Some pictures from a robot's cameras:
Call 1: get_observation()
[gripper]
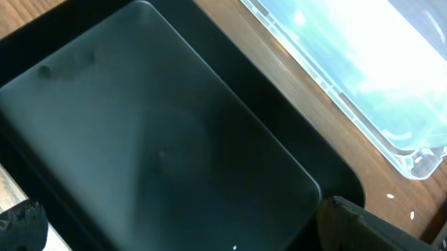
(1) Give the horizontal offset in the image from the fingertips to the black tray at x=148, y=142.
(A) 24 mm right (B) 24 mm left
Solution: B
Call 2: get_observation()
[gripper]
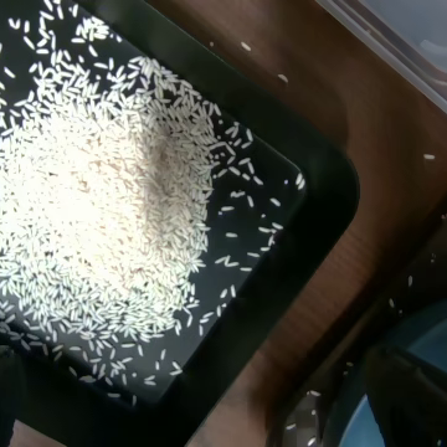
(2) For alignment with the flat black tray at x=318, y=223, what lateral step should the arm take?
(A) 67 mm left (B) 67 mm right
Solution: B
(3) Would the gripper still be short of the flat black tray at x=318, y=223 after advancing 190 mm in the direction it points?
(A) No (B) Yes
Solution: A
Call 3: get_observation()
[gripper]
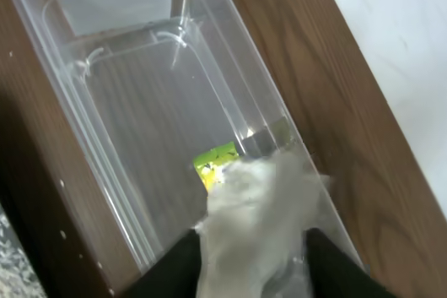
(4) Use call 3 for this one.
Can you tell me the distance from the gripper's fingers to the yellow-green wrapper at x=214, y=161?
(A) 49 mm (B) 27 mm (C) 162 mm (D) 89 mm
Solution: C
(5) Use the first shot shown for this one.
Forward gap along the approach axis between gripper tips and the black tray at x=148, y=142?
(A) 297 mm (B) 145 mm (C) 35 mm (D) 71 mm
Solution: B
